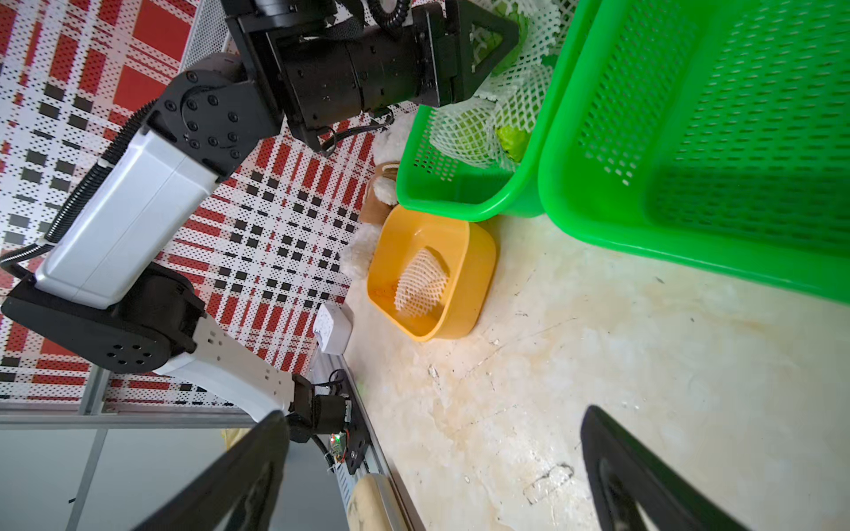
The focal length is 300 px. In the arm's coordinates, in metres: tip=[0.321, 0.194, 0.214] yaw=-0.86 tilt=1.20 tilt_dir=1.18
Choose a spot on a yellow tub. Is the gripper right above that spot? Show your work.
Yellow tub: at (481, 275)
Spot straight below the gripper: (654, 440)
Offset right in the picture ≈ -0.120 m
Offset up in the picture ≈ 0.160 m
Picture right, in the arm's axes = (cos(yaw), sin(yaw)) = (cos(-0.86), sin(-0.86)) = (0.652, -0.758)
Picture up, in the arm's axes = (-sin(yaw), cos(yaw)) = (0.758, 0.652)
Move = offset right × picture right + offset up × picture up = -0.120 × (0.652, -0.758) + 0.160 × (0.758, 0.652) = (0.043, 0.195) m
New position = tip + move = (0.321, 0.194) + (0.043, 0.195) = (0.364, 0.389) m
Length of the move = √(0.043² + 0.195²) = 0.200 m
Lined up (within 0.02 m)? 0.200 ≥ 0.02, so no
